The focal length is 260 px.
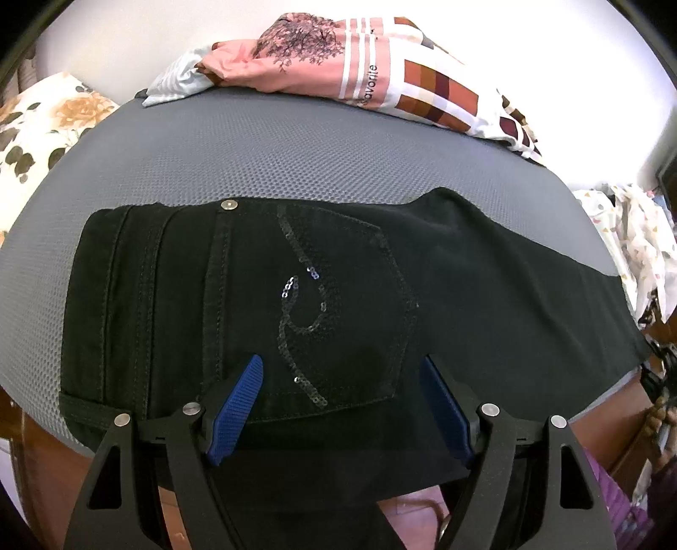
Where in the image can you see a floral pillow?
(38, 126)

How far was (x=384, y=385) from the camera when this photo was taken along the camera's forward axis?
135 mm

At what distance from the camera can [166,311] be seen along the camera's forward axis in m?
0.11

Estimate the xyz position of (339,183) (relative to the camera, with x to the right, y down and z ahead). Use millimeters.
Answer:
(0, -103, 249)

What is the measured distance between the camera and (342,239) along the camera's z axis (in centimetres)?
15.6

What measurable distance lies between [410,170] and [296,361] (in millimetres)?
271

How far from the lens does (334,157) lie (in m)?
0.27

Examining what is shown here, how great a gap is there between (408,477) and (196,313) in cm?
14.2

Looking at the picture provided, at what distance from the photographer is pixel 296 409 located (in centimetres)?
11.7

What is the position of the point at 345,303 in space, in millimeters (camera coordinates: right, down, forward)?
(4, 10, 147)

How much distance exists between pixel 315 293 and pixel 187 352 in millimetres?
76

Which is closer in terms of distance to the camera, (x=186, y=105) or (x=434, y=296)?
(x=434, y=296)

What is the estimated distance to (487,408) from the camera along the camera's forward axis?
68 mm

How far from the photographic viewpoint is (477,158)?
378 millimetres

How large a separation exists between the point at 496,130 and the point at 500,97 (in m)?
0.11

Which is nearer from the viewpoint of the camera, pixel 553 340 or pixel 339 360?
pixel 339 360

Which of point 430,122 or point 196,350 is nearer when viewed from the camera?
point 196,350

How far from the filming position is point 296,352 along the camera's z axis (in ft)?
0.42
